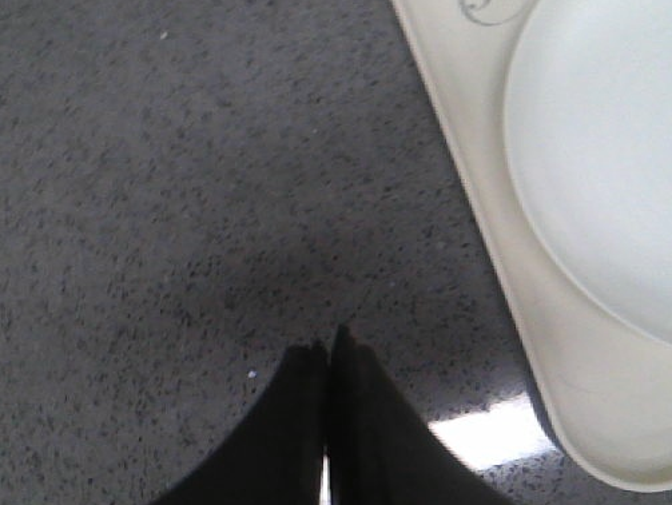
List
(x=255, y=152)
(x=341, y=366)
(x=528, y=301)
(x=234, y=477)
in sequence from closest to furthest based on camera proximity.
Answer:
1. (x=234, y=477)
2. (x=341, y=366)
3. (x=528, y=301)
4. (x=255, y=152)

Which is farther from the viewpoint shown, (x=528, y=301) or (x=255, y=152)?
(x=255, y=152)

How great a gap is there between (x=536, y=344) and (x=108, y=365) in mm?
180

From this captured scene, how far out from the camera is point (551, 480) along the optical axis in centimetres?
26.4

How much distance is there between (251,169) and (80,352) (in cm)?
10.9

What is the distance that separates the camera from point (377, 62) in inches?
11.49

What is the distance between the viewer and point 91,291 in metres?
0.29

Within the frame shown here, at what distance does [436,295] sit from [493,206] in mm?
45

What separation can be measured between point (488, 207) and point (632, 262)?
62mm

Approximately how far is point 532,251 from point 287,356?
181mm

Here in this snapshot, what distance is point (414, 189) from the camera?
0.28 meters

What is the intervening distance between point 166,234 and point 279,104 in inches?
3.02

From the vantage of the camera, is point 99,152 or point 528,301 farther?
point 99,152

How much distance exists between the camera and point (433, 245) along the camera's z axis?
280mm

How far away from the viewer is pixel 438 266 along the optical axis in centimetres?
27.8

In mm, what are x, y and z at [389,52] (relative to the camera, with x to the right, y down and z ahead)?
(24, -89, 292)

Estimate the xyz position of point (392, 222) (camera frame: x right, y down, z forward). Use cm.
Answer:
(2.4, -1.3, 28.2)

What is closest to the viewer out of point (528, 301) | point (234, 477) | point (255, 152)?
point (234, 477)

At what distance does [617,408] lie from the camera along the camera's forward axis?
0.26 m

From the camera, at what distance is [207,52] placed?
0.982 feet

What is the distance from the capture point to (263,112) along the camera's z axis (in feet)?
0.96

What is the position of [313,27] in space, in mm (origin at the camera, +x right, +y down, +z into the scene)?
(-10, -102, 297)
